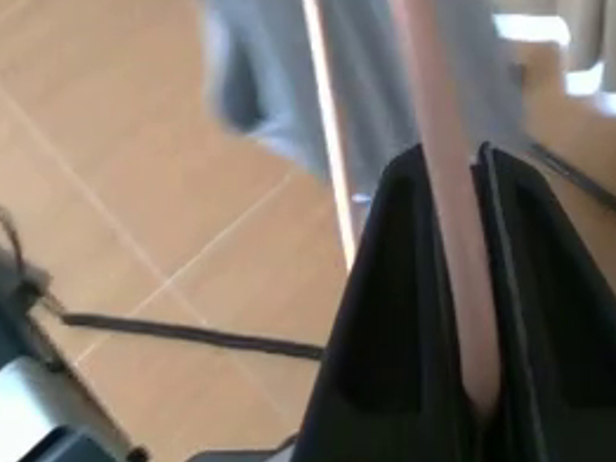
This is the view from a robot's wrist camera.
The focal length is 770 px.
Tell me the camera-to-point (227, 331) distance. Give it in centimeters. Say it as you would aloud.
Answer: one hundred twenty-two centimetres
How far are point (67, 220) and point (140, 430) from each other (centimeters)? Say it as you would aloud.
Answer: forty centimetres
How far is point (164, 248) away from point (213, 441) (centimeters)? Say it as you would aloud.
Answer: thirty-three centimetres
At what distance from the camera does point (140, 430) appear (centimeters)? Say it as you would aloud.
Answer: one hundred nineteen centimetres
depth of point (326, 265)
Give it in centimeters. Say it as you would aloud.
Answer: one hundred twenty-two centimetres
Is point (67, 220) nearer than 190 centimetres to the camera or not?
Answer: yes
